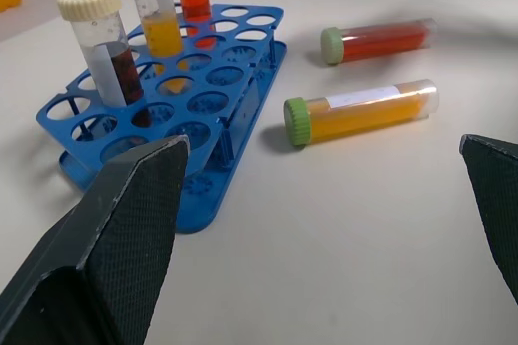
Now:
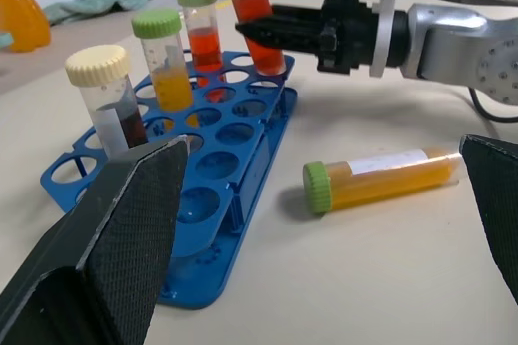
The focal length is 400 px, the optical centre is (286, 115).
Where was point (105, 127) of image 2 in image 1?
[97, 64]
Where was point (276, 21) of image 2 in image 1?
moved
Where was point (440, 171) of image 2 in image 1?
[411, 106]
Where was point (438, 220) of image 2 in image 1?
[410, 149]
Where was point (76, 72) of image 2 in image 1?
[67, 6]
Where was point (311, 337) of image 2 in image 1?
[299, 245]
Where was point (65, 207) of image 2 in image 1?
[63, 141]
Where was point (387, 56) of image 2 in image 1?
moved
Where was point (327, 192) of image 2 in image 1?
[307, 125]
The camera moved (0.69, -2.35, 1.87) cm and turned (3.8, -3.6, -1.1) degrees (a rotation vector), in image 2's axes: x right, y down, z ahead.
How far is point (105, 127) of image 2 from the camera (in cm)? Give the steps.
Same point in image 1: (97, 64)
Lens distortion: small
Corrected for the turn = (97, 64) rotated by (-3.8, 3.6, 1.1) degrees = (129, 89)
Disparity in y = 89 - 127 = -38 px
Pixels from centre = 89 - 115 = -26 px
Depth = (focal length * move down - pixels from centre * move ahead) / disparity = (400 * (-2.35) - (-26) * 1.87) / (-38) = (-940 - (-48.62)) / (-38) = -891.38 / (-38) = 23.5 cm
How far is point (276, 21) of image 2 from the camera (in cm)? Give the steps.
Same point in image 1: it moved, so can't triangulate
Depth: about 31.9 cm
